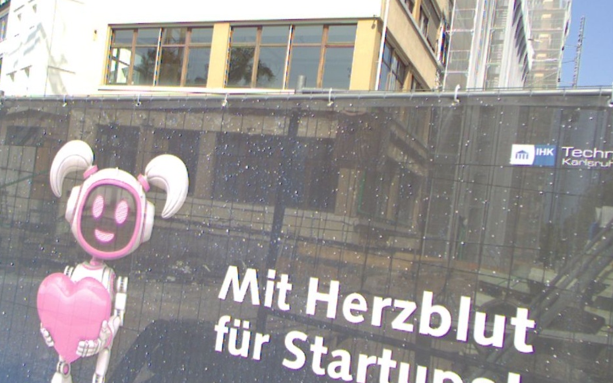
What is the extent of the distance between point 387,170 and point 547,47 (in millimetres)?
645

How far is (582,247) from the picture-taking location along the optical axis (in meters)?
2.21

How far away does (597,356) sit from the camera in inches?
84.2

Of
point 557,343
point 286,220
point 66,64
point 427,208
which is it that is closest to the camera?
point 557,343

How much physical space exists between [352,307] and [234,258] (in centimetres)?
53

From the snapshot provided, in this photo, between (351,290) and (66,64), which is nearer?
(351,290)

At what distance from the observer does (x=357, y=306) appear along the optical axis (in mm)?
2481

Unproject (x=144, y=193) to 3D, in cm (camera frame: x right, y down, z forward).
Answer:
(-74, 1, 292)

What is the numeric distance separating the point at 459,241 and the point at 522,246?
199mm

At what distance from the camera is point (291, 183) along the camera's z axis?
8.67ft

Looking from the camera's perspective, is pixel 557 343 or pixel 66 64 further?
pixel 66 64

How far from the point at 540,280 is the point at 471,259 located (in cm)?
22

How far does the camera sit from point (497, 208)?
7.65 feet

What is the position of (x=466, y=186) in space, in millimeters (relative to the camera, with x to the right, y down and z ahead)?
(543, -14, 2365)

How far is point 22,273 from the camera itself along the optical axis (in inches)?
122

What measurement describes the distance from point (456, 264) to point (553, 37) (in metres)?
0.78

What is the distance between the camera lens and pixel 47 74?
38.1 meters

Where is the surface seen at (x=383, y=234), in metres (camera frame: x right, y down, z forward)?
(0.27, 0.15, 2.45)

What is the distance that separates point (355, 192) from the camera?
2.53 meters

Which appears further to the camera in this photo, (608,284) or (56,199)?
(56,199)

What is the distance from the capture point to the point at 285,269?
8.53ft

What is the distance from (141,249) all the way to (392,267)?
1.16 m

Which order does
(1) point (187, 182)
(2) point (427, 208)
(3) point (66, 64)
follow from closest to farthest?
(2) point (427, 208), (1) point (187, 182), (3) point (66, 64)
